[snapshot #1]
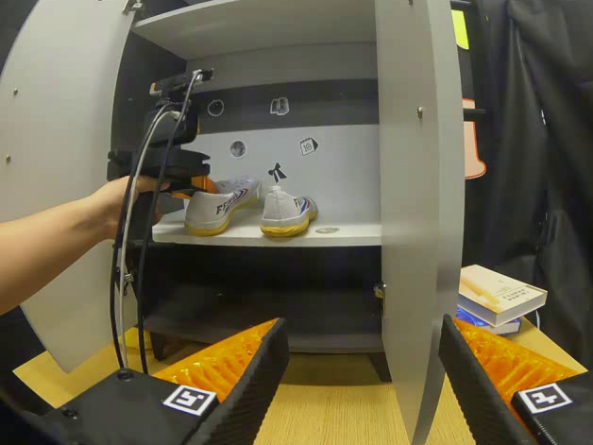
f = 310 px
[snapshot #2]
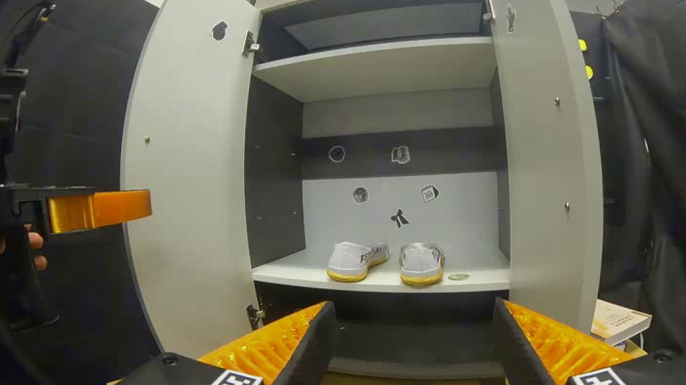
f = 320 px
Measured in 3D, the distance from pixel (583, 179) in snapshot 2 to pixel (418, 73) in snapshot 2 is 501 mm.
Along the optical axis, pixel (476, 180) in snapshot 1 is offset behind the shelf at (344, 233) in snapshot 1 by 428 mm.
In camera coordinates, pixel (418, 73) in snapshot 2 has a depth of 584 mm.
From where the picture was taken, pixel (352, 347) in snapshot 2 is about 548 mm away.
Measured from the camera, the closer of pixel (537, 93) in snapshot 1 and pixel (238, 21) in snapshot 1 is pixel (238, 21) in snapshot 1.
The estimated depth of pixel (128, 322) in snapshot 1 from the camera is 460 mm.
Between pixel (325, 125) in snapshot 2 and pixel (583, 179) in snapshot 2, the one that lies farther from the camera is pixel (325, 125) in snapshot 2.
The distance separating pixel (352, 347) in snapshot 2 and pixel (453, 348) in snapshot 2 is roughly 198 mm.
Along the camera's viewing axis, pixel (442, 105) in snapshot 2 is 685 mm out.
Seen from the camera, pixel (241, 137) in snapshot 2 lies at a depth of 541 mm.
